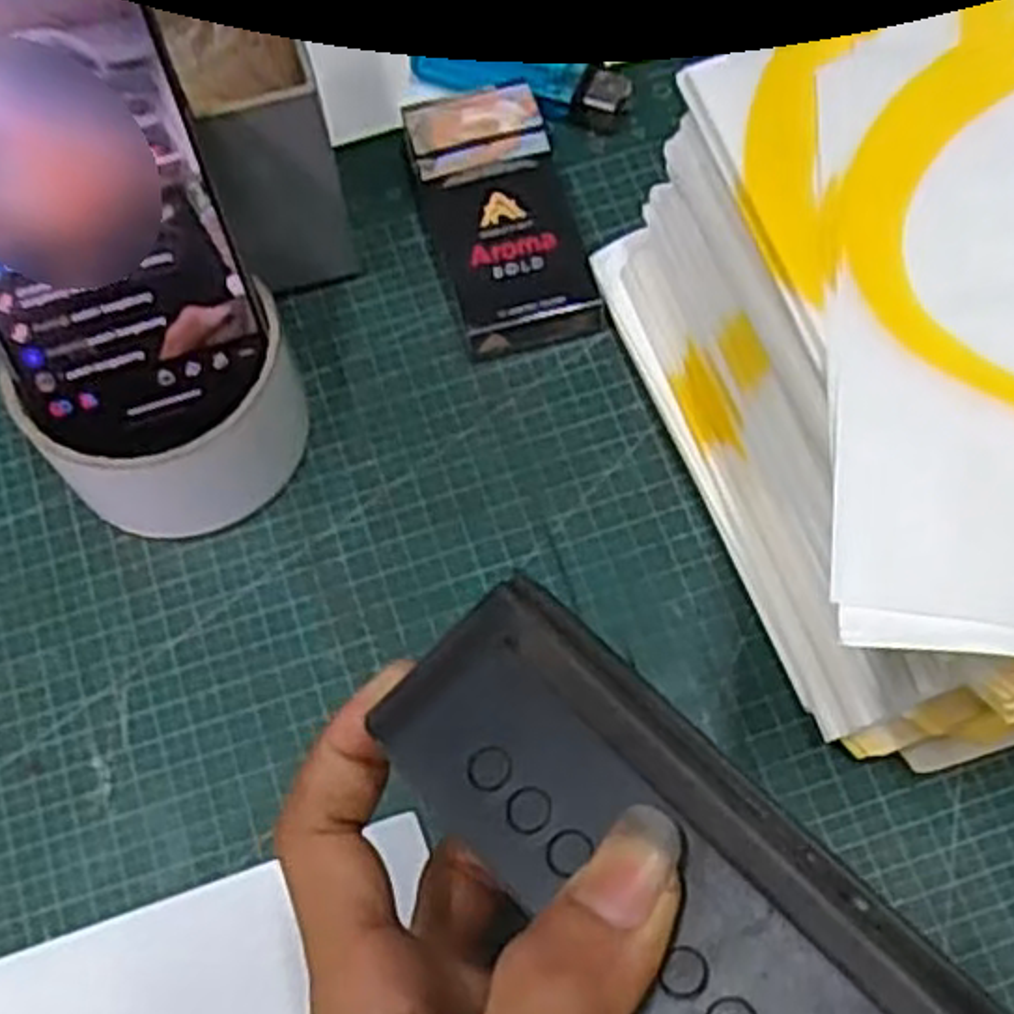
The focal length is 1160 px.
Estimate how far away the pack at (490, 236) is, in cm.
40.6
